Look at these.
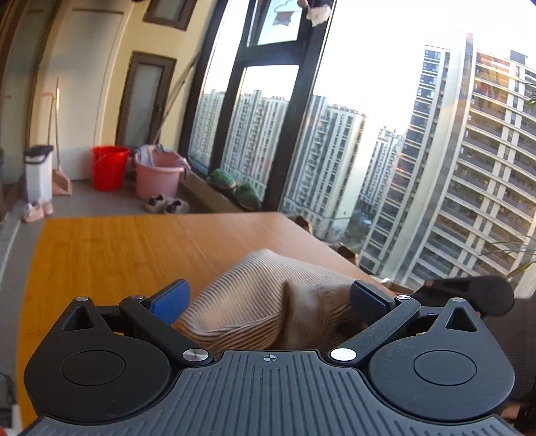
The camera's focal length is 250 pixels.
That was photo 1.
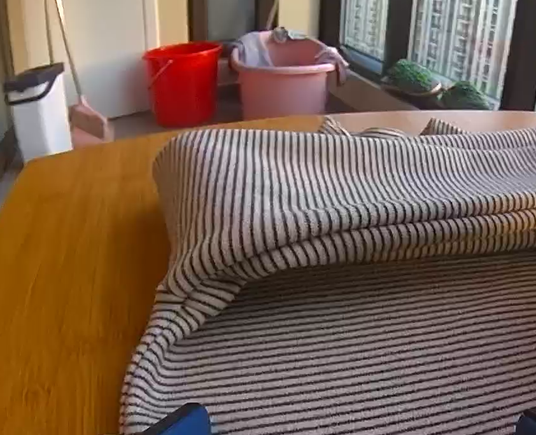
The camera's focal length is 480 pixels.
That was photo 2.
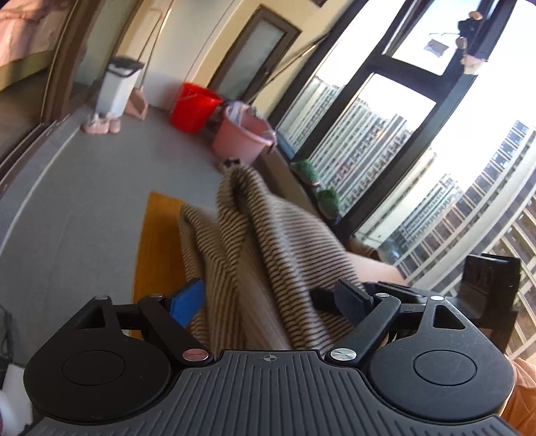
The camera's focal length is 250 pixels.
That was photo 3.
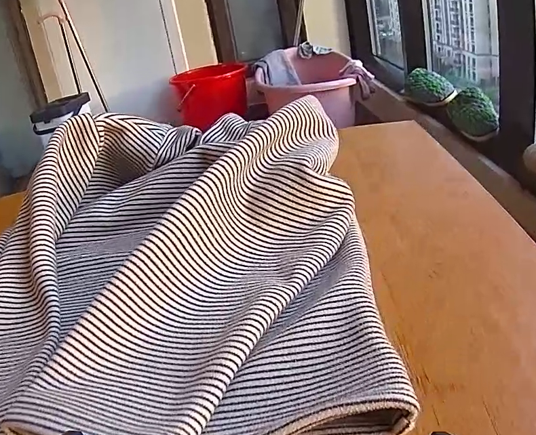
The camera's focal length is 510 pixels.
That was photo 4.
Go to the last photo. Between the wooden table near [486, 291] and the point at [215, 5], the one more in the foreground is the wooden table near [486, 291].
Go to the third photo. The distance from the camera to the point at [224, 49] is 65.1 inches.
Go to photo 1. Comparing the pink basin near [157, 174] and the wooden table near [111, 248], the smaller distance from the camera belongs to the wooden table.
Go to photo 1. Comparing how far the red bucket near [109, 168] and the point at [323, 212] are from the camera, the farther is the red bucket near [109, 168].
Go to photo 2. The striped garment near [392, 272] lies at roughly 8.2 inches from the camera.
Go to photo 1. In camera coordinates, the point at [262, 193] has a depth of 58.1 inches.
